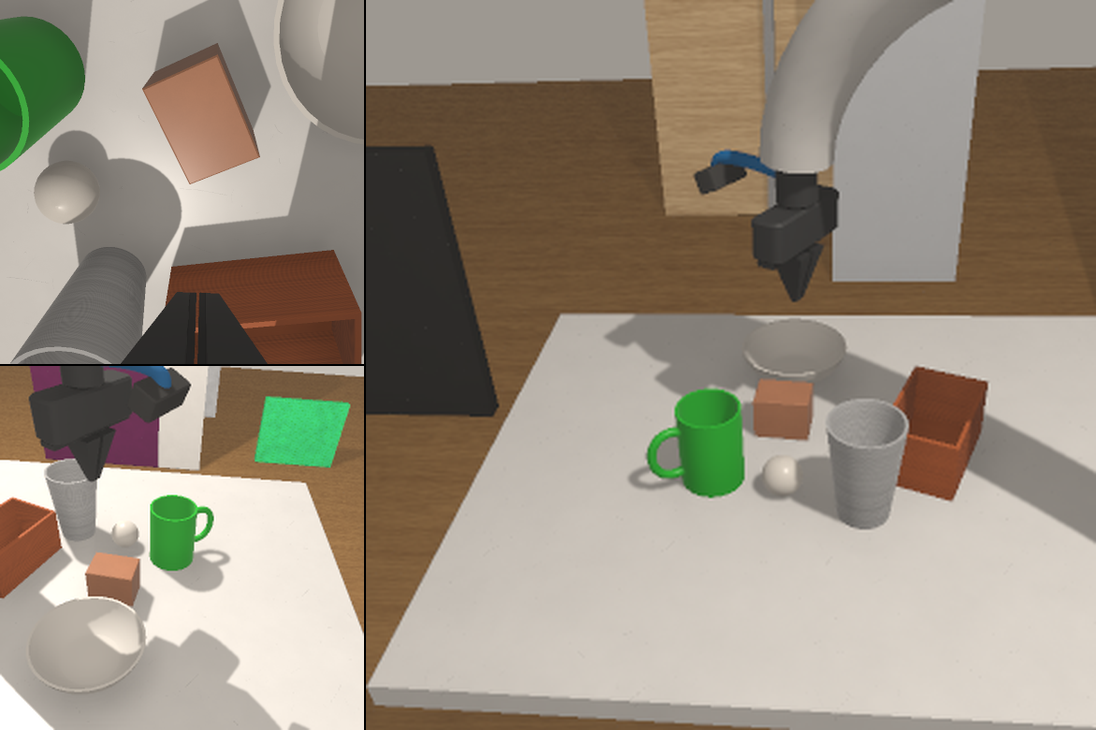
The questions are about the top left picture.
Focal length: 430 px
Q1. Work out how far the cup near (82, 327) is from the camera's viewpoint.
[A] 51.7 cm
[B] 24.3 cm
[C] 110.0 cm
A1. [B]

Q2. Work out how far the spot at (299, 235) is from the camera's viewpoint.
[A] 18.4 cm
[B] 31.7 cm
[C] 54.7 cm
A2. [B]

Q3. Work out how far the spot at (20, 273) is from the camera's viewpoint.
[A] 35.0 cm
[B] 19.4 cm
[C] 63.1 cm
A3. [A]

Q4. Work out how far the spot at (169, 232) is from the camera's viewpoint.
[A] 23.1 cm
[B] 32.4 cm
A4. [B]

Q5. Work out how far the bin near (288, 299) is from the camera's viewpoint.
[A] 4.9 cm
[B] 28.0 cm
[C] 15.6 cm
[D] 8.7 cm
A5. [B]

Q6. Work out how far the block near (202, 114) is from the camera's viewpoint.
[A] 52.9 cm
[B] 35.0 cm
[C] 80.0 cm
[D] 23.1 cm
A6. [D]

